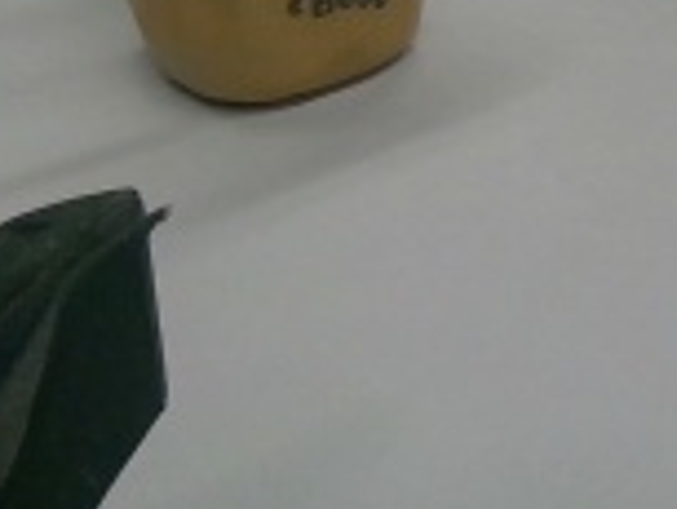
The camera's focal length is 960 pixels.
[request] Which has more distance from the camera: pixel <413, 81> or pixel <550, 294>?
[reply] Pixel <413, 81>.
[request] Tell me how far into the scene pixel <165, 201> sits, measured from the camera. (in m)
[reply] 0.246 m.
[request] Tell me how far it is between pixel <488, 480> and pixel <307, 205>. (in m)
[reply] 0.091 m.
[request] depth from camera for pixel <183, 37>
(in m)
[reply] 0.265 m.
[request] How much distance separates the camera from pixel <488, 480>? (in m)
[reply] 0.180 m.
